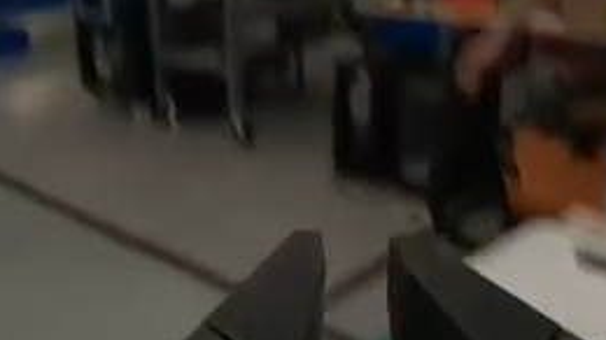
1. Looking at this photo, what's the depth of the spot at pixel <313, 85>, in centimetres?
about 503.4 cm
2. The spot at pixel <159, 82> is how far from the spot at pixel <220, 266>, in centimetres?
about 181.4 cm
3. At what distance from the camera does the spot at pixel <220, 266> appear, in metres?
about 2.699 m
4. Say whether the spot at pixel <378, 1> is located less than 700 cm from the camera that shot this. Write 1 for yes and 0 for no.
1
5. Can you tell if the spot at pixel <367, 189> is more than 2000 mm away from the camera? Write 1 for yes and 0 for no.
1
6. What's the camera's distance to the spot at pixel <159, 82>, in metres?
about 4.226 m
